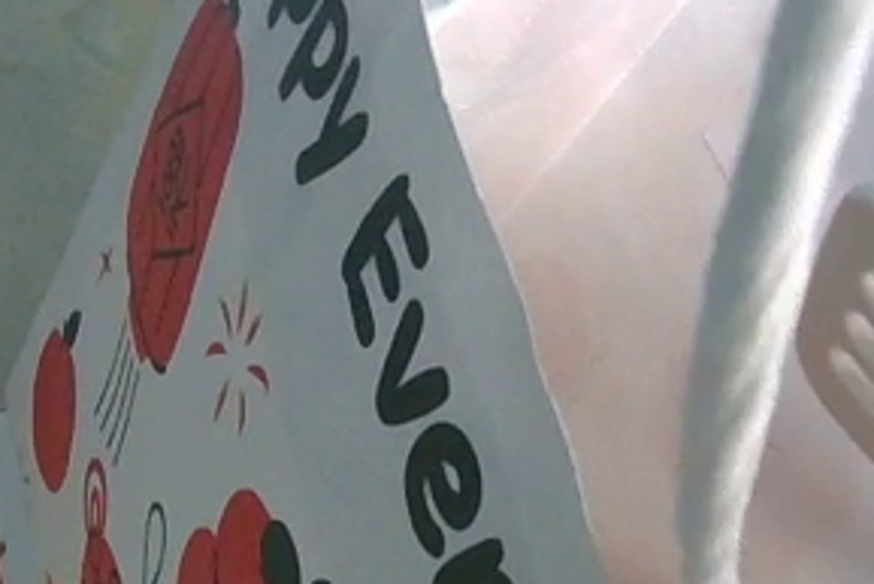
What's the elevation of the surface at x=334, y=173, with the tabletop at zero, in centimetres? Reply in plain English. It's 23.8 cm up.
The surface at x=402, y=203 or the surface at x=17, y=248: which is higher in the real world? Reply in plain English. It's the surface at x=402, y=203.
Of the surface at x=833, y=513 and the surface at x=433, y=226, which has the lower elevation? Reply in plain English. The surface at x=833, y=513 is lower.
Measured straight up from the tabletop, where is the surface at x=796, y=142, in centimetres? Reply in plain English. Its height is 29.9 cm.
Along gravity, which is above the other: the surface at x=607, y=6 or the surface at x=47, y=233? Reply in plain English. It's the surface at x=607, y=6.
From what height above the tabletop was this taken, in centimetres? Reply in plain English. It's 33.2 cm up.
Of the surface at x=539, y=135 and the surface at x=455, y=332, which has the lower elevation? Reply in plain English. The surface at x=539, y=135 is lower.
